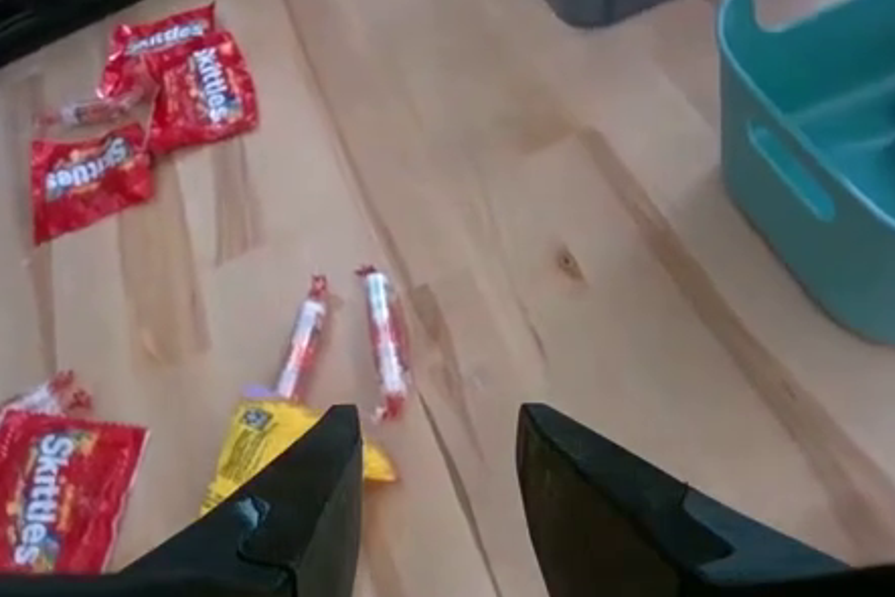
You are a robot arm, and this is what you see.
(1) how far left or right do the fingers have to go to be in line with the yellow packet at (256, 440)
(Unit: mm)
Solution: Left: 68 mm
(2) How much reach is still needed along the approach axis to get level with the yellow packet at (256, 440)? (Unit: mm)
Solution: About 140 mm
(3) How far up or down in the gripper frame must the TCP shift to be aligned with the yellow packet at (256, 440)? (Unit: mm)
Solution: Down: 82 mm
